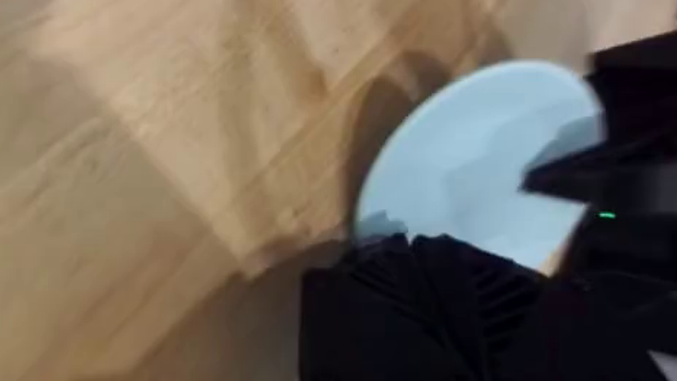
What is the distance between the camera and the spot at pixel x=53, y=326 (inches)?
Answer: 4.5 in
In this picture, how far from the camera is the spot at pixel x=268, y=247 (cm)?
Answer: 16.8 cm
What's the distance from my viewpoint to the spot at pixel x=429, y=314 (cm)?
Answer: 15.3 cm
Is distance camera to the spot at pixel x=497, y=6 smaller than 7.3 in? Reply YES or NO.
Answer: NO
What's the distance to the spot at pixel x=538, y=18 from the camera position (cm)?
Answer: 33.6 cm
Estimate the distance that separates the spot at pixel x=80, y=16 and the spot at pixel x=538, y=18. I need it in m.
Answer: 0.294 m
